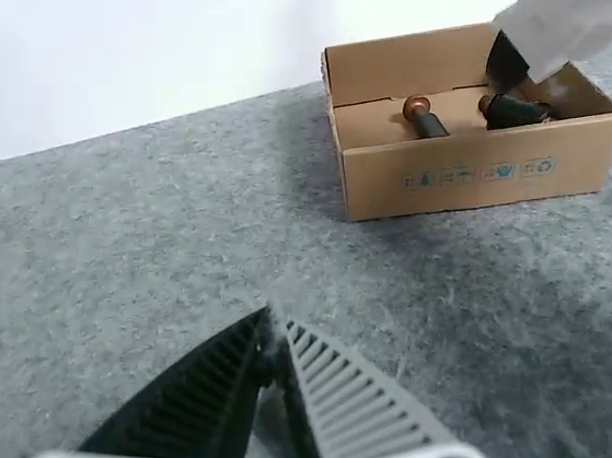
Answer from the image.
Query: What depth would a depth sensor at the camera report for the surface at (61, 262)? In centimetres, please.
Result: ~30.6 cm
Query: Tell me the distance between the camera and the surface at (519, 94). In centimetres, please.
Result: ~38.3 cm
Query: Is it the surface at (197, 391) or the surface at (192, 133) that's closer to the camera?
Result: the surface at (197, 391)
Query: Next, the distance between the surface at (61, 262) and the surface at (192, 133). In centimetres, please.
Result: ~15.5 cm
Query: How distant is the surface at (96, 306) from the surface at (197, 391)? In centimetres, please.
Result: ~20.1 cm
